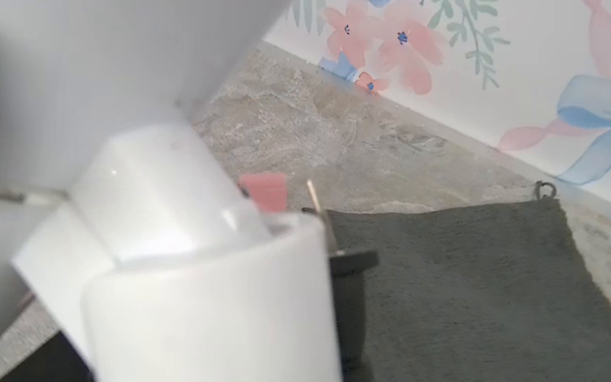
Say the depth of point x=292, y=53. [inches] approx. 24 in
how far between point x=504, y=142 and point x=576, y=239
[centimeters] approx. 12 cm
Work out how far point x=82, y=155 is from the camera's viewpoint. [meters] approx. 0.06 m
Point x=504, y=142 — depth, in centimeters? approx. 52 cm
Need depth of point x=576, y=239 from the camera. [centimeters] approx. 47 cm
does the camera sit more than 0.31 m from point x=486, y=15 yes
